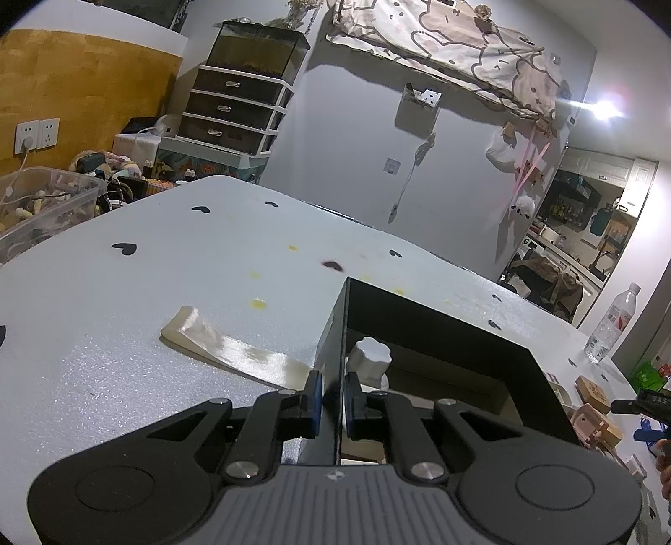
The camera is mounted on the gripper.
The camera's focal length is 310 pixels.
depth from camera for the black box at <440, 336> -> Approx. 27 cm.
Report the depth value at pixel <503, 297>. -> Approx. 66 cm.
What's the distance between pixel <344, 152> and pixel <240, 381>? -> Approx. 115 cm.
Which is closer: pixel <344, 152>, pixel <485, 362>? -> Pixel <485, 362>.
